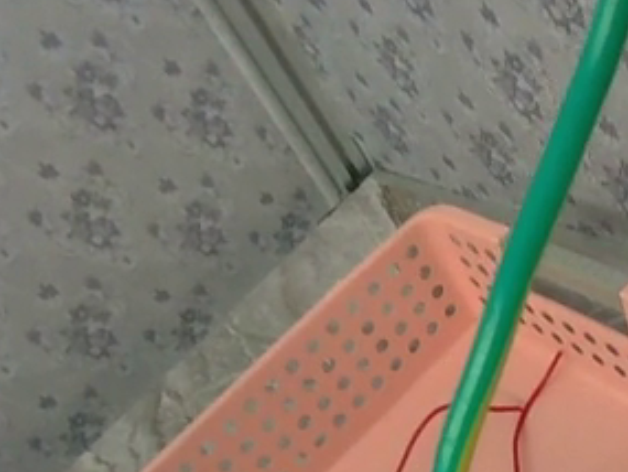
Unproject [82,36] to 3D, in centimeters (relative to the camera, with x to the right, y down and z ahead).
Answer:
(-15.4, -13.3, 62.9)

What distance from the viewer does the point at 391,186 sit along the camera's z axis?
67.2cm

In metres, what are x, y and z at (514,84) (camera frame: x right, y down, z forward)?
(0.115, -0.086, 0.489)

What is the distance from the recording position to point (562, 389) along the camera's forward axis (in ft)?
1.412

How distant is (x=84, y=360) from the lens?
0.682 meters

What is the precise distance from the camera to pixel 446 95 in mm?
556

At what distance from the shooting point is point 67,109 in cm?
63.4

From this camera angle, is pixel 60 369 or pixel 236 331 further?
pixel 60 369

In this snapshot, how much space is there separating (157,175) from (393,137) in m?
0.180

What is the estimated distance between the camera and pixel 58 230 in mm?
650

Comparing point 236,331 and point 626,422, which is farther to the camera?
point 236,331

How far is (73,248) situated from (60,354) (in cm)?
8.1

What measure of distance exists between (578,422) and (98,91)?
0.411 m

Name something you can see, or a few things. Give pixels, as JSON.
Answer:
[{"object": "red cable", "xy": [516, 444]}, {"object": "green-and-yellow cable", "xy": [560, 153]}]

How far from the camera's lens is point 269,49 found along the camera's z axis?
66.9cm

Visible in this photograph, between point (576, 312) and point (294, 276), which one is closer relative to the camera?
point (576, 312)

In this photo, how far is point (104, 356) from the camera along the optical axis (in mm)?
688

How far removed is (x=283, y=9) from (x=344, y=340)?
292 mm
